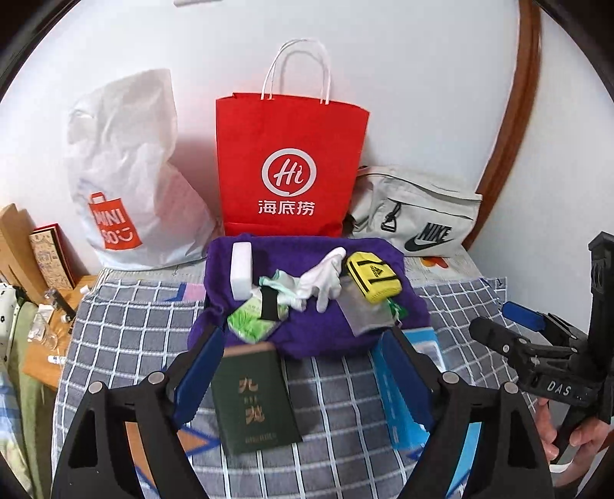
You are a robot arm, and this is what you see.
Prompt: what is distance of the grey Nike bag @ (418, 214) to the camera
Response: Maybe 42.8 centimetres.

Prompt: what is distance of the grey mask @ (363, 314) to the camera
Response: Maybe 36.3 centimetres.

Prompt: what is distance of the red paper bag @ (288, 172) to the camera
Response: Maybe 35.1 centimetres.

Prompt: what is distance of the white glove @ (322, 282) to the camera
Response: Maybe 31.7 centimetres.

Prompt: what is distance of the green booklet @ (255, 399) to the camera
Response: Maybe 20.7 centimetres.

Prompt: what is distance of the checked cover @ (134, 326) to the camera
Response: Maybe 29.1 centimetres.

